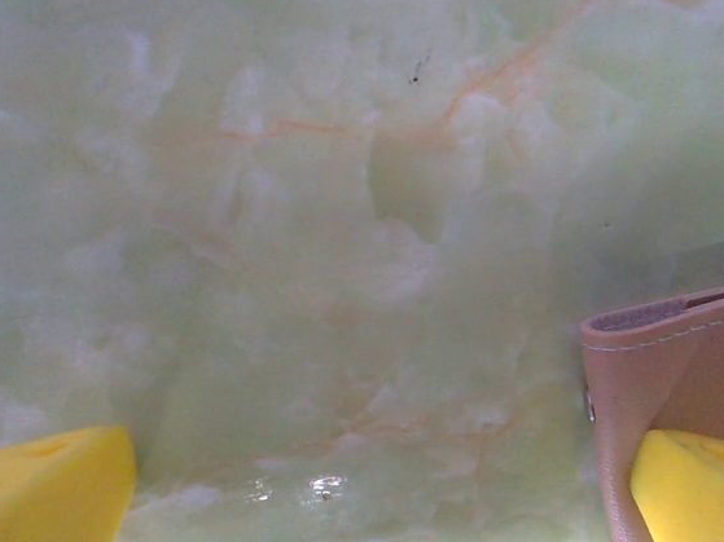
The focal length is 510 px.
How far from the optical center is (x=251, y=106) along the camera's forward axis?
0.293 ft

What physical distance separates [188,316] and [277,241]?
0.022 meters

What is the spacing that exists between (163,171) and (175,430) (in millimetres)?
48

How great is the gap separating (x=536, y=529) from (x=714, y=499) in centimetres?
4.0

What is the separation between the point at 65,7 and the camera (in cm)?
8.7

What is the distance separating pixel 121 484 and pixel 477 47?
0.100 meters

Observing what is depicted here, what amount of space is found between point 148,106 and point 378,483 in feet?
0.267

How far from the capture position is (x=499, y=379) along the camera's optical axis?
3.81 inches

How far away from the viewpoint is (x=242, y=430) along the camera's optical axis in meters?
0.097

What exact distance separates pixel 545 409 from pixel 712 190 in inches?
2.04

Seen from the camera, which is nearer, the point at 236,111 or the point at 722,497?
the point at 722,497

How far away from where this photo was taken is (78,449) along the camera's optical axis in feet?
0.267

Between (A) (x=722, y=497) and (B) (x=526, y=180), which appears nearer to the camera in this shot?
(A) (x=722, y=497)

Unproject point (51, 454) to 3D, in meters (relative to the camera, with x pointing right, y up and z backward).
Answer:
(-0.048, -0.028, -0.080)

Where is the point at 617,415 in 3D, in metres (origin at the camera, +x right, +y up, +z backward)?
(0.045, -0.025, -0.087)

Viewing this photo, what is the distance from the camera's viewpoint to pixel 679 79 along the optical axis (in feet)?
0.293

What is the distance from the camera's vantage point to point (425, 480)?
0.326ft

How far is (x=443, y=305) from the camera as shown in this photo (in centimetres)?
9.5

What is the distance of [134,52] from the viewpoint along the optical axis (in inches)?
3.45

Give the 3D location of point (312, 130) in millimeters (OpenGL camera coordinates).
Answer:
(-9, 25, -90)
